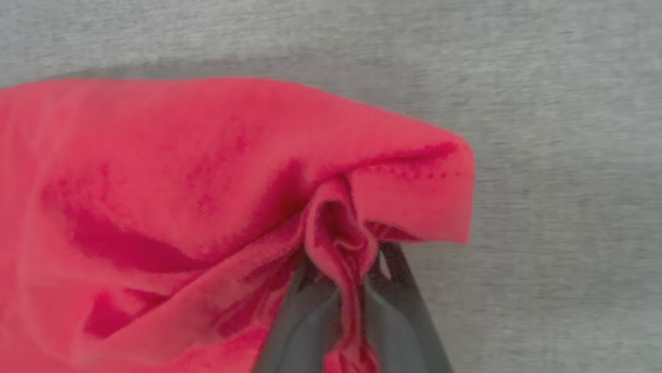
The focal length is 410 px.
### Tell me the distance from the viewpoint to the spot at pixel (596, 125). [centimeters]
12.6

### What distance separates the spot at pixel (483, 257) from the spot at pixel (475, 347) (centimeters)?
2.9

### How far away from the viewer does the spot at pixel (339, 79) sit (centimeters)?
14.2

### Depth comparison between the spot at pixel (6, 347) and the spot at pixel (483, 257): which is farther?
spot at pixel (6, 347)

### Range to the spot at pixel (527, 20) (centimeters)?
12.9

